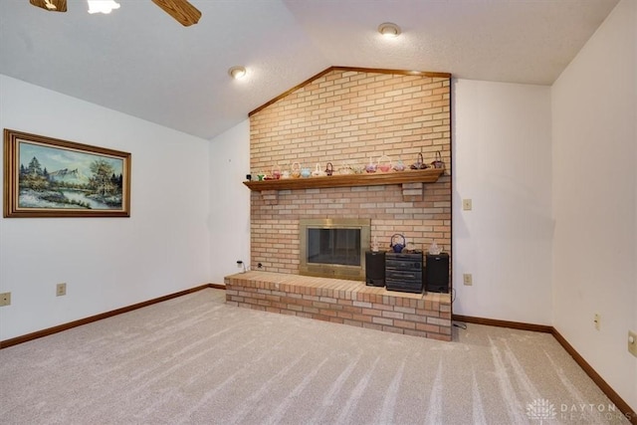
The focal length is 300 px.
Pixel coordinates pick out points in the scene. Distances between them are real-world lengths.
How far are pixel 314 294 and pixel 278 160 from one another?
1819mm

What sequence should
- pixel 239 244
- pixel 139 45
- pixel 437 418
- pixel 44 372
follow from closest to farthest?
pixel 437 418 < pixel 44 372 < pixel 139 45 < pixel 239 244

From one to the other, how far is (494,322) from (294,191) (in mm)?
2638

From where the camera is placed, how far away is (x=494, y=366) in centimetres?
215

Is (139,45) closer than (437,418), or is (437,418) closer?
(437,418)

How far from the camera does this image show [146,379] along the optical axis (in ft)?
6.51

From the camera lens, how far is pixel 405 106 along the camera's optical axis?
324 cm

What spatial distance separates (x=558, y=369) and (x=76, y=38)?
4.33 metres

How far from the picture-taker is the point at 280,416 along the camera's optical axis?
1.63 meters

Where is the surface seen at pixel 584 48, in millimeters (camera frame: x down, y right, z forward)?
(-1175, 1905, 2121)

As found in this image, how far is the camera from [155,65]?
273cm

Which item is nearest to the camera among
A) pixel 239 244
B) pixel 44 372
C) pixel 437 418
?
pixel 437 418

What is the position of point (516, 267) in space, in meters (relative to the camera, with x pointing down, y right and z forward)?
(0.53, 1.92, 2.88)

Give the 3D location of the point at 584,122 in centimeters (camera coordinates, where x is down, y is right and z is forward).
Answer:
(-64, 192, 213)

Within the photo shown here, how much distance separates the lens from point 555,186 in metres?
2.65

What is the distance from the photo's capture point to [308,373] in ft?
6.77

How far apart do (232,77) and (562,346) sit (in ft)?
13.1

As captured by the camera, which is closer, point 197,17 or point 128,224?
point 197,17

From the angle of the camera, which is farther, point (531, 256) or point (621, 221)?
point (531, 256)

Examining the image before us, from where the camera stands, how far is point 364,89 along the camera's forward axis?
3453mm

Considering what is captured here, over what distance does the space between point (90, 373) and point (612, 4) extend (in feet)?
13.3

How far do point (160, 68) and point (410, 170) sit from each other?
2593mm

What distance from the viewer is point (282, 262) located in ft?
12.8
